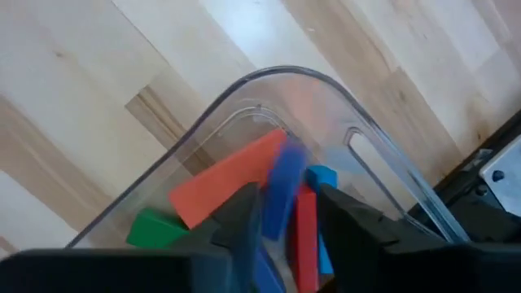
Left/right offset of the orange block at pixel (199, 195) with respect to the end effector? Give it in cm. No need to be exact. Write numbers in words. Answer: Five centimetres to the left.
Determine the vertical component, in the gripper camera image, of the orange block at pixel (199, 195)'s offset from the gripper's pointing line. Give it in cm. No need to be exact. Write numbers in words. Answer: Four centimetres down.
Tell me the along-axis distance from the gripper's tips to the orange block at pixel (199, 195). Give it in cm. No need to be exact. Write numbers in words. Answer: Six centimetres.
